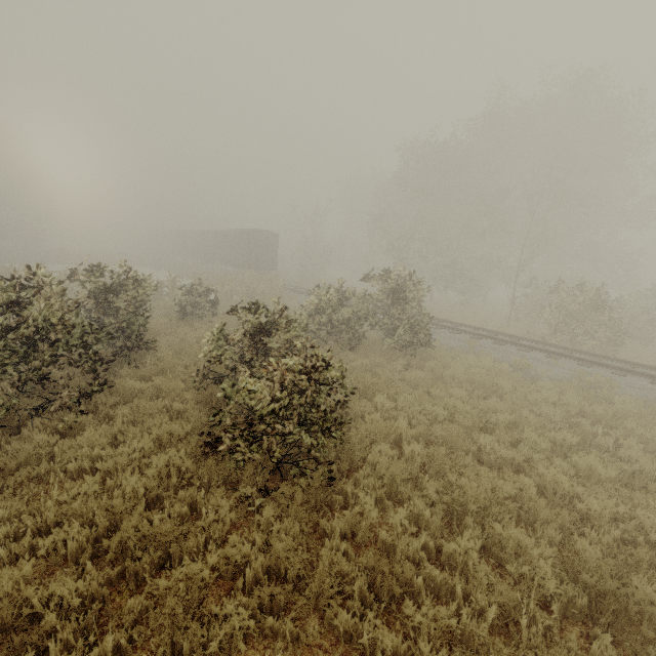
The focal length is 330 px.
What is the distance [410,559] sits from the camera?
4.21 m

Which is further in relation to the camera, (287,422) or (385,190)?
(385,190)

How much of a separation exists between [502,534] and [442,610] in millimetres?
1497

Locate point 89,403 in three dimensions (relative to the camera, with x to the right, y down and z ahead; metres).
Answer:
(-5.21, 1.65, 7.17)

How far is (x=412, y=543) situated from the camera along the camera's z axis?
170 inches

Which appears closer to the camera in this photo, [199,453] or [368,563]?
[368,563]

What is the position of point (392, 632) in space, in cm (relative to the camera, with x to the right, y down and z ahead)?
(69, 329, 354)

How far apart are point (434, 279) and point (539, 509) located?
25296 millimetres

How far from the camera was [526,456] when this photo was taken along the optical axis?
665 centimetres

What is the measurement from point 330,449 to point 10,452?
17.4ft

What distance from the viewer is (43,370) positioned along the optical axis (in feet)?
20.4

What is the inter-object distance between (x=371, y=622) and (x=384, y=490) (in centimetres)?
209

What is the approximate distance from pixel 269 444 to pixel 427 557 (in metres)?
2.79

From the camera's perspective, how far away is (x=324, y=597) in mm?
3584

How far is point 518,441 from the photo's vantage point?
7449 mm

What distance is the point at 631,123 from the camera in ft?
80.8

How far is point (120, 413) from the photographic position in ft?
22.2

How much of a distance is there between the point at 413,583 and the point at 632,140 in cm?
3350

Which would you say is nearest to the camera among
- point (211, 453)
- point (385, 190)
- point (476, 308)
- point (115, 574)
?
point (115, 574)

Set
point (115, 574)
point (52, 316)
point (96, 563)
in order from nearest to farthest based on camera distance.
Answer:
point (115, 574) < point (96, 563) < point (52, 316)

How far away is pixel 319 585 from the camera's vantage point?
3.62 m

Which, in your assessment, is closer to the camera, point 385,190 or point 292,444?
point 292,444
